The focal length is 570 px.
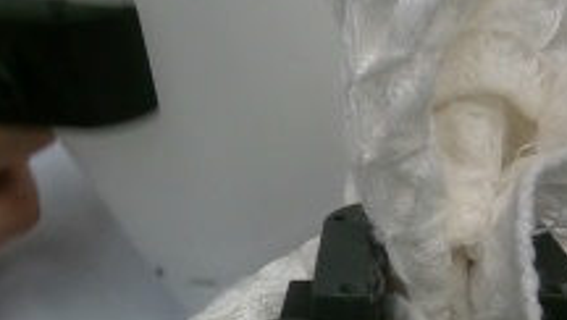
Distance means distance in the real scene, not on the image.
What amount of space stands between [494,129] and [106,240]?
0.641ft

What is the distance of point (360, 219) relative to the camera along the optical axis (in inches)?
3.85

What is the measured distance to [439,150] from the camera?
90 mm

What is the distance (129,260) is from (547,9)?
7.46 inches

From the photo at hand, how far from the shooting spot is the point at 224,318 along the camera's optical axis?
9.4 cm

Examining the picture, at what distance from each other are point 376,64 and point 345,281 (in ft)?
0.102

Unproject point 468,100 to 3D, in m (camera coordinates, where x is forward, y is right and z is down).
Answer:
(0.090, 0.030, -0.010)

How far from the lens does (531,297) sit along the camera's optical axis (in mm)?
69

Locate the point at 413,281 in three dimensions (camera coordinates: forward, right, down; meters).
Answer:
(0.082, 0.019, 0.018)

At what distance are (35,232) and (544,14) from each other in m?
0.239

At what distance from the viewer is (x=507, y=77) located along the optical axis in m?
0.089

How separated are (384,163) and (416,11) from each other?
0.86 inches

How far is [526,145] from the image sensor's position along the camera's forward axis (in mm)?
90

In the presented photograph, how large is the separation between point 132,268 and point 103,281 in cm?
1.2

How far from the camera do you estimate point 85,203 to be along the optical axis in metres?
0.272

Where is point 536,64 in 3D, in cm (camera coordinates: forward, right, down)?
(9.0, 4.1, -1.6)

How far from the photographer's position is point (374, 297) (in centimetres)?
7.6

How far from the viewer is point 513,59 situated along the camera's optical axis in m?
0.090
